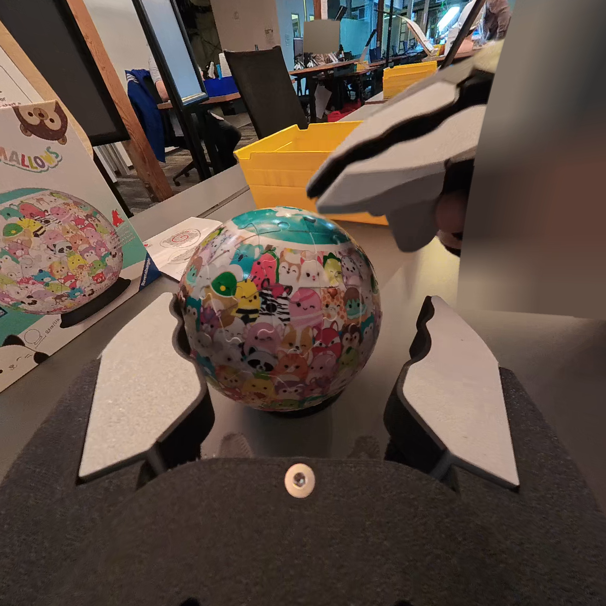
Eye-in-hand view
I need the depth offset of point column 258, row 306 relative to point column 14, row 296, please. Approximately -11.6 cm.
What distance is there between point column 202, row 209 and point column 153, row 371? My estimate is 51.8 cm.
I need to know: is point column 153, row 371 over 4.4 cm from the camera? Yes
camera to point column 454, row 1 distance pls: About 466.7 cm from the camera.
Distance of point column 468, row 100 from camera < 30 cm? Yes
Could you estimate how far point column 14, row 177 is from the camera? I'd estimate 21.1 cm.
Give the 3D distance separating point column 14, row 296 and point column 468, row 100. Estimated: 37.0 cm.
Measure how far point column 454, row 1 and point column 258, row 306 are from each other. Approximately 769.8 cm.
